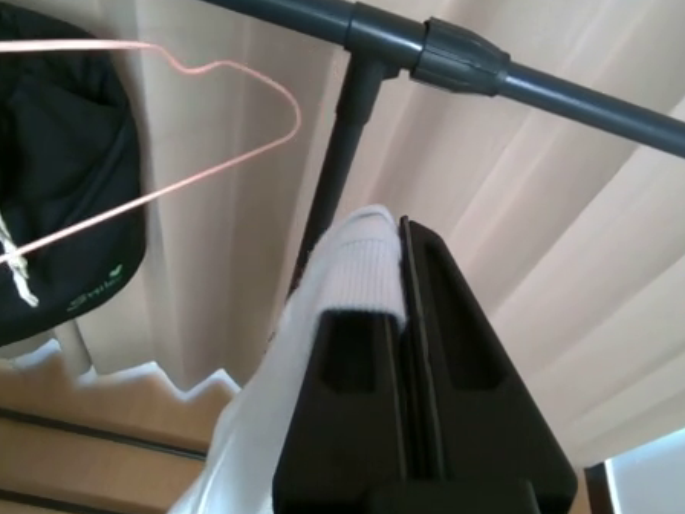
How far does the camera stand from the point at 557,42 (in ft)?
1.665

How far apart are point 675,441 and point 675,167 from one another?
846 millimetres

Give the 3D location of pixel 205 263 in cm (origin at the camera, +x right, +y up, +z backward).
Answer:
(-25.2, -1.3, -93.5)

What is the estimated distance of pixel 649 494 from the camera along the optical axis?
1.166 meters

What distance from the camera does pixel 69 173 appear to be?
54.2cm

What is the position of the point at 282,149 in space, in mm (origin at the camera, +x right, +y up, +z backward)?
(-81, 147, -686)

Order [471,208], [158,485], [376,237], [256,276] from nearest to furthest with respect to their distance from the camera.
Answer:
1. [376,237]
2. [471,208]
3. [256,276]
4. [158,485]

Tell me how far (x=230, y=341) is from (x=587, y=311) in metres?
0.786

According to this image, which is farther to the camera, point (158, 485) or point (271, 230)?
point (158, 485)

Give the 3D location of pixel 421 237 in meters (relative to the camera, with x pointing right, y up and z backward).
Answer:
(0.019, 0.005, -0.122)

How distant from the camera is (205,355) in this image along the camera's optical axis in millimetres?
1217

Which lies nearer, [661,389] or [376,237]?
[376,237]

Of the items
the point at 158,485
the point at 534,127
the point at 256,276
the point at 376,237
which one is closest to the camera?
the point at 376,237

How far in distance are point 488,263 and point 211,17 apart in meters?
0.532

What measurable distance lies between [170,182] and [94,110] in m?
0.246

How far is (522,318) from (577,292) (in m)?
0.118

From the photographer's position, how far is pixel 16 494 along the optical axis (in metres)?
1.088

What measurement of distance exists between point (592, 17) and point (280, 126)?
1.242 ft

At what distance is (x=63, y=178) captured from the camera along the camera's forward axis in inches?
21.27

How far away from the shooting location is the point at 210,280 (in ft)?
3.246

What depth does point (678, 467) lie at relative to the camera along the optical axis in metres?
1.109

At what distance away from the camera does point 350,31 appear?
265mm

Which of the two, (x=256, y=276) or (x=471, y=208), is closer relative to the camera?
(x=471, y=208)
